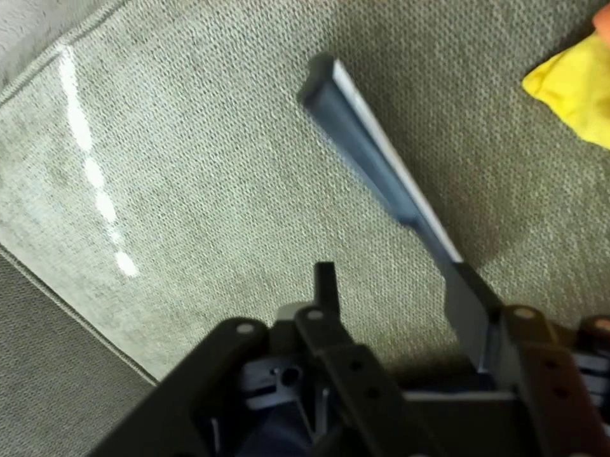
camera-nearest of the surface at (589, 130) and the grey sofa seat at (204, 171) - The surface at (589, 130).
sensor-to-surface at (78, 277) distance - 0.413 meters.
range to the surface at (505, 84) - 0.262 meters.
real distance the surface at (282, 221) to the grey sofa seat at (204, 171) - 0.065 meters.
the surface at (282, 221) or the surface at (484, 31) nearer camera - The surface at (484, 31).
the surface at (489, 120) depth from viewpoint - 0.275 meters.
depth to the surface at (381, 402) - 0.086 meters.
